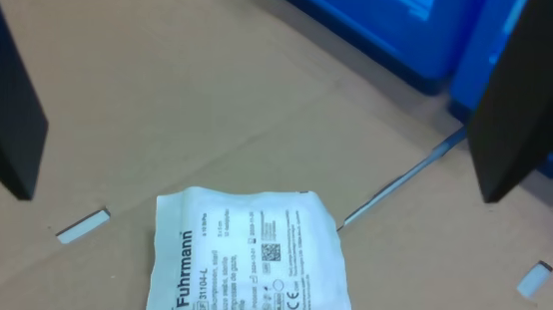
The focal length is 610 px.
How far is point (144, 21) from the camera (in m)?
0.411
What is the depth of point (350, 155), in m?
0.356
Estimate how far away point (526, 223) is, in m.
0.339
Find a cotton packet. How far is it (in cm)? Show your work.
Position in the image: (249, 265)
Opposite edges: (154, 264), (343, 261)
Apparent size = √((343 - 154)² + (264 - 261)²) = 189 px
Physical size ≈ 8.3 cm
Depth = focal length · physical size / apparent size = 610 · 8.3 / 189 = 26.8 cm
